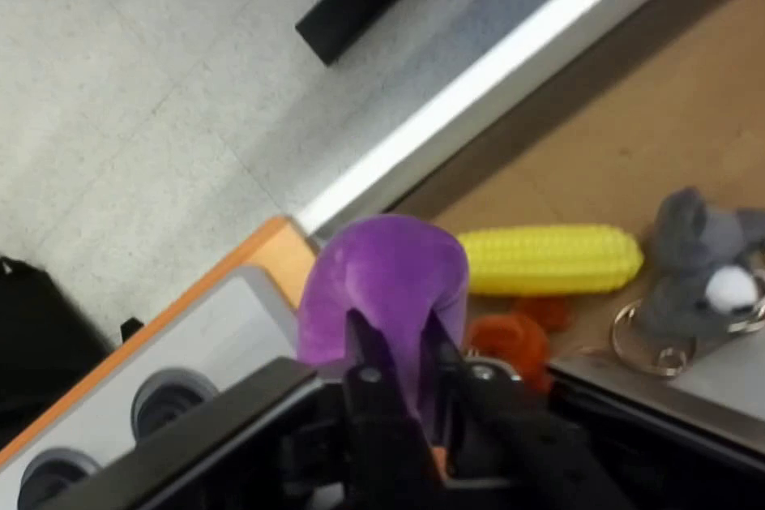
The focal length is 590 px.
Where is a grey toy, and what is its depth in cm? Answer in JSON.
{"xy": [709, 240], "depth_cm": 23.9}
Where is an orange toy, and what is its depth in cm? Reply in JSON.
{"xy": [507, 337], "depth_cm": 25.8}
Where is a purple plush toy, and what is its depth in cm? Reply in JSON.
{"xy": [391, 268], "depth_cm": 15.9}
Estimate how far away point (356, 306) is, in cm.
16.0
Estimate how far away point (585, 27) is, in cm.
23.5
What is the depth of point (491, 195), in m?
0.300
